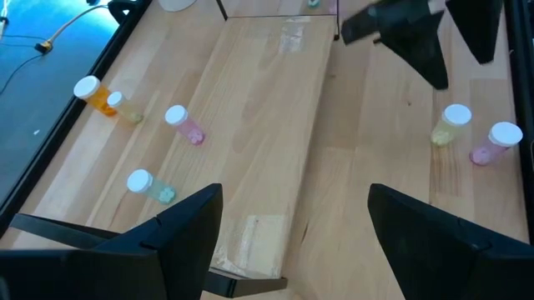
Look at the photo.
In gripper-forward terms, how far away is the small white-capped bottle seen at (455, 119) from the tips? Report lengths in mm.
196 millimetres
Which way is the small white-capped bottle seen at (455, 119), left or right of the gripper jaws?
Right
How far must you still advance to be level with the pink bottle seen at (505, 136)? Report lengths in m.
0.171 metres
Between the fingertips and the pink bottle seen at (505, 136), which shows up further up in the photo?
The pink bottle seen at (505, 136)
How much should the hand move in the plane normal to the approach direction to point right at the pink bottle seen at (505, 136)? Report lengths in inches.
9.2 inches to the right, then 0.9 inches down
